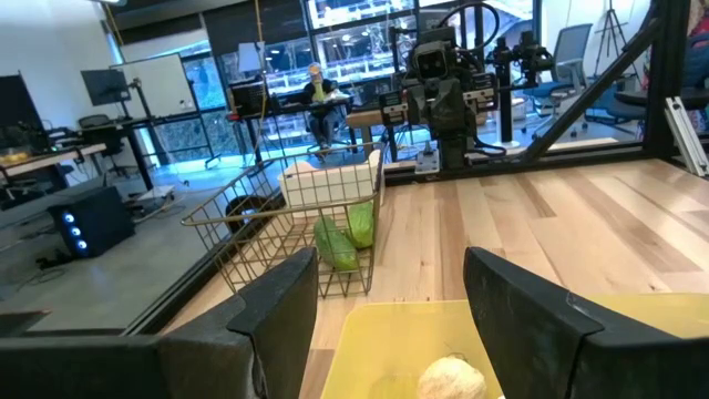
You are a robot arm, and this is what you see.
range to the surface at (439, 351)	0.3 meters
range to the surface at (382, 329)	0.3 meters
range to the surface at (142, 135)	4.4 meters
range to the surface at (54, 221)	3.0 meters
